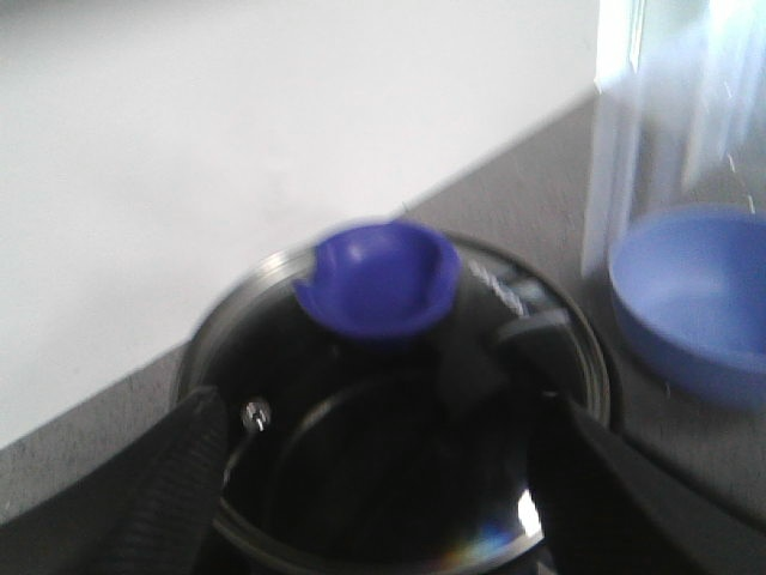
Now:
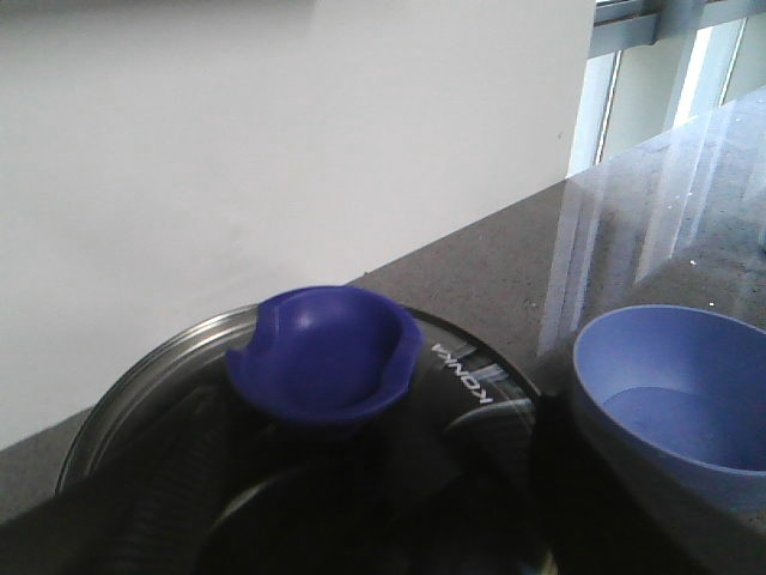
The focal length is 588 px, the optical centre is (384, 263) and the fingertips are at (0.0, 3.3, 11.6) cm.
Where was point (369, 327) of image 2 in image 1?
[413, 255]
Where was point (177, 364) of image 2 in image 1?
[255, 302]
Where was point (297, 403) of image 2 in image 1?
[359, 322]
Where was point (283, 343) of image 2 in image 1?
[340, 275]
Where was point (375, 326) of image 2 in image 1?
[417, 253]
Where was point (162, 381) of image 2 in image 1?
[244, 316]
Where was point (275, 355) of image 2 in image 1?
[336, 286]
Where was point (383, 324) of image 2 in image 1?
[424, 250]
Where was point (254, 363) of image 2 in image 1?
[318, 293]
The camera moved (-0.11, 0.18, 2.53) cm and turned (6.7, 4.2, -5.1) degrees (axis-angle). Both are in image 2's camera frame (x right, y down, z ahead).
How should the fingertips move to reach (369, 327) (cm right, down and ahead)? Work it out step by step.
In image 1: (413, 255)
Lens distortion: small
Without the rotation = (413, 255) rotated by (-6.7, -4.2, 5.1) degrees = (367, 325)
Disparity in x = 367 - 369 = -2 px, too small to triangulate
Depth: about 19.5 cm
Right of the camera = (x - centre x) * depth / focal length = (369 - 384) * 19.5 / 588 = -0.5 cm
Down from the camera = (y - centre y) * depth / focal length = (327 - 263) * 19.5 / 588 = 2.1 cm
Offset = (right, down, depth) - fingertips = (-0.5, 2.1, 19.5) - (0.0, 3.3, 11.6) = (-0.5, -1.2, 7.9) cm
Is that point where the fingertips would close? no
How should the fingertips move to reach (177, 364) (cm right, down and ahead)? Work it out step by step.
In image 1: (255, 302)
Lens distortion: small, but the parallax is too slight for a reliable depth
Depth: about 23.6 cm
Right of the camera = (x - centre x) * depth / focal length = (177 - 384) * 23.6 / 588 = -8.3 cm
Down from the camera = (y - centre y) * depth / focal length = (364 - 263) * 23.6 / 588 = 4.1 cm
Offset = (right, down, depth) - fingertips = (-8.3, 4.1, 23.6) - (0.0, 3.3, 11.6) = (-8.3, 0.8, 12.0) cm
Is that point where the fingertips would close? no
